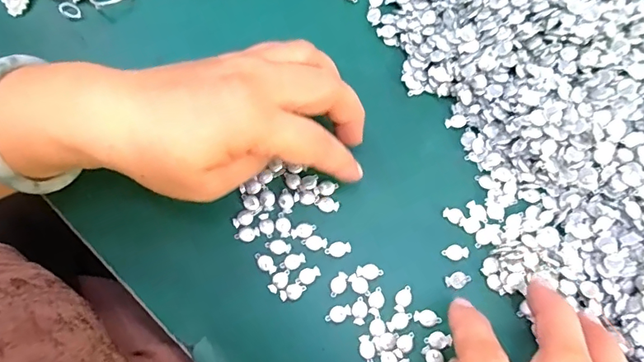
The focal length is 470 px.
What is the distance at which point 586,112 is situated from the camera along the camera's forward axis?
0.255 meters

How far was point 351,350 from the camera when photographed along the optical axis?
25.0 centimetres

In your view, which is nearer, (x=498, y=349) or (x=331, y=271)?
(x=498, y=349)

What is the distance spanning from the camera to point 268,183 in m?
0.277

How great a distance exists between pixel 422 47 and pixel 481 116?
0.179ft

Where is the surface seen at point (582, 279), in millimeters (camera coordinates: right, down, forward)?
(137, 52, 250)

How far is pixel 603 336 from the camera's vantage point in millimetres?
211

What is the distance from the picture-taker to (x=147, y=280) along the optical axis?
0.266m

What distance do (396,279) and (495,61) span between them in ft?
0.448

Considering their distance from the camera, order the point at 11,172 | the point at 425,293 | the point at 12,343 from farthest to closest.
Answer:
the point at 425,293 > the point at 11,172 > the point at 12,343

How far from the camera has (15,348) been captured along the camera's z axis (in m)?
0.164

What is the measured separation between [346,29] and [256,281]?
16.8cm

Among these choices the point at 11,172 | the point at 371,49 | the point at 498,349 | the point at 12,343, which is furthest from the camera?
the point at 371,49

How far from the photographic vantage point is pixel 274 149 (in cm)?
22.2

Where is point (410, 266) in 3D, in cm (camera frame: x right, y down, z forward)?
(4.9, 4.7, 26.1)

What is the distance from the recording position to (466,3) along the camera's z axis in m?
0.281

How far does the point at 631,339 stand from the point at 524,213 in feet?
0.258

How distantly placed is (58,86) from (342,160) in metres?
0.137

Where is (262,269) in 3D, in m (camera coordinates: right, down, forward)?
(-0.033, 0.049, 0.263)

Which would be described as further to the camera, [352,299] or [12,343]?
[352,299]

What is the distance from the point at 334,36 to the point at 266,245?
0.467ft

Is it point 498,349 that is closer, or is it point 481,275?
point 498,349

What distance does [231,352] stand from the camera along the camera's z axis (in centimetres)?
25.2
